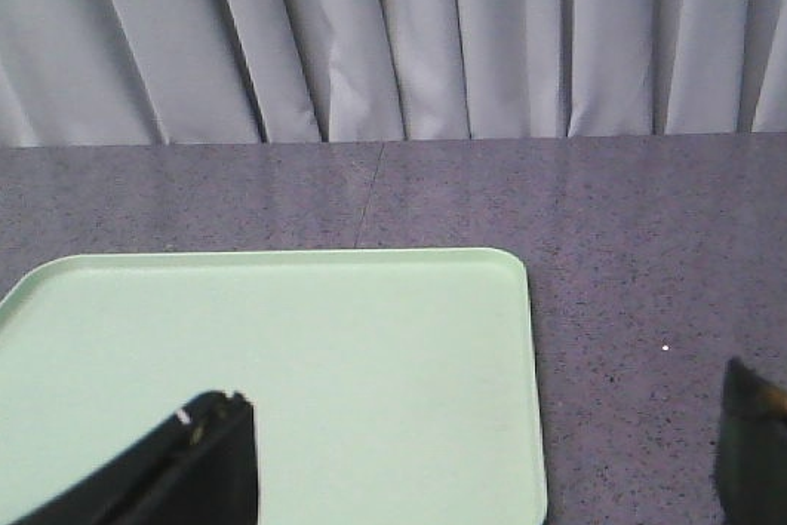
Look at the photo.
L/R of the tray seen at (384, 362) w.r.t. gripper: Left
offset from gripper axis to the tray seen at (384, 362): 5.9 centimetres left / 17.0 centimetres down
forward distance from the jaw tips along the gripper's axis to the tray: 31.5 centimetres
